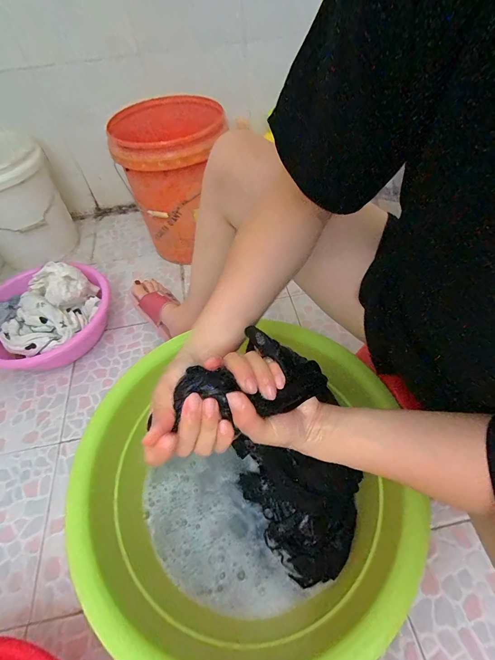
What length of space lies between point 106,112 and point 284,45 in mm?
647

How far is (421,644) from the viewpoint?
46.2cm

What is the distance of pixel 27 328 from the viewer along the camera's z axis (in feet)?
2.39

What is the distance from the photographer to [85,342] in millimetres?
760

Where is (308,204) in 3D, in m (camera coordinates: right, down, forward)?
(0.067, -0.137, 0.347)

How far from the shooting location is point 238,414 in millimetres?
268

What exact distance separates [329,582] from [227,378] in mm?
389

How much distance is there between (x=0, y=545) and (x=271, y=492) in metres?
0.49

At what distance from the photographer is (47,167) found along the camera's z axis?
911mm

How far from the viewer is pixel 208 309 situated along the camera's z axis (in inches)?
13.90

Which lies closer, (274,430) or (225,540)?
(274,430)

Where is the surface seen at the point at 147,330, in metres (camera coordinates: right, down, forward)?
(-0.268, 0.002, 0.852)

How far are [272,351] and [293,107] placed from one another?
227mm

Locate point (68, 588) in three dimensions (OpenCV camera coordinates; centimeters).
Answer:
(-29.7, 42.8, 52.4)

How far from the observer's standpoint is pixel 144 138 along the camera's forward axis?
0.88 meters

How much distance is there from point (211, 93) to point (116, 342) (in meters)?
0.88

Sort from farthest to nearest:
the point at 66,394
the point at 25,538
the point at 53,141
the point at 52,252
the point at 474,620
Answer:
the point at 52,252, the point at 53,141, the point at 66,394, the point at 25,538, the point at 474,620

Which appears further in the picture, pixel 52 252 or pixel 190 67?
pixel 52 252

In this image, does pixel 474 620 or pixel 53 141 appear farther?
pixel 53 141

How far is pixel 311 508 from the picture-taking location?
0.48 m

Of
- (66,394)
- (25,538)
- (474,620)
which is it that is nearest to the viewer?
(474,620)

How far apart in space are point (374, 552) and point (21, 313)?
826mm

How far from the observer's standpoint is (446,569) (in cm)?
52.2
